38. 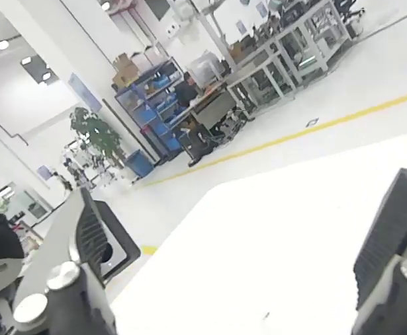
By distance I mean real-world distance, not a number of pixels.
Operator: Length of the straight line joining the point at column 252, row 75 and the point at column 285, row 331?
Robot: 452 centimeters
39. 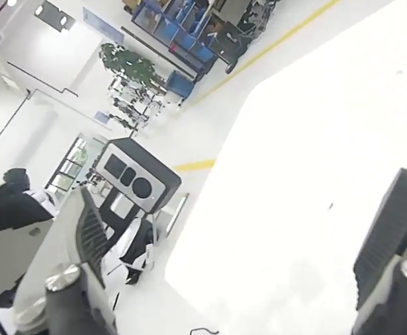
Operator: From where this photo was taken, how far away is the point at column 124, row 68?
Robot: 620 centimeters
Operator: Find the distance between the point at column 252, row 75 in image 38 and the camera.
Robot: 450 centimeters
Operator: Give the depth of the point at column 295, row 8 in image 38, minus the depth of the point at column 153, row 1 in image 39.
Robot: -118 centimeters
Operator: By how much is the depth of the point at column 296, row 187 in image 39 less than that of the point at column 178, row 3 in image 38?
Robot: 409 centimeters
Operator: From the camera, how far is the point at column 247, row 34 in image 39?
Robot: 395 centimeters
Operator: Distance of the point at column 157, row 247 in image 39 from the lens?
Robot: 309 centimeters
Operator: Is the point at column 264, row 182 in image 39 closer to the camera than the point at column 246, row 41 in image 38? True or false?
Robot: True
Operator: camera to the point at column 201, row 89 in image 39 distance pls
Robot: 520 centimeters
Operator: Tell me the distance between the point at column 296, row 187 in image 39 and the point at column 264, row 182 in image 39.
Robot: 10 centimeters
